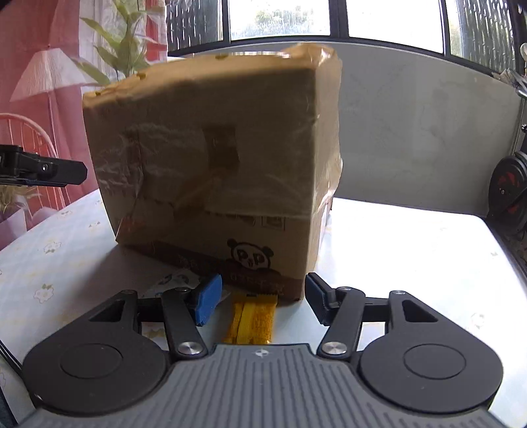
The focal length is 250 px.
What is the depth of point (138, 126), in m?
0.20
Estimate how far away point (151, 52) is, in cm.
65.5
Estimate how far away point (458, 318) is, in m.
0.18
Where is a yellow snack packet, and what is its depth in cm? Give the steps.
Position in the image: (254, 318)
Endpoints: (232, 316), (273, 323)
Size in the image = √((273 − 232)² + (323 − 316)²) = 42 px
True size ≈ 3.7 cm
Depth = focal length × true size ÷ size in the image = 250 × 3.7 ÷ 42 = 22.0 cm
